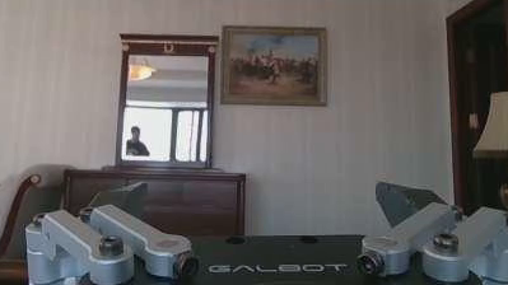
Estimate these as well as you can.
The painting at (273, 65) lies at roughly 152.7 inches from the camera.
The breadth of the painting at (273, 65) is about 32.1 inches.
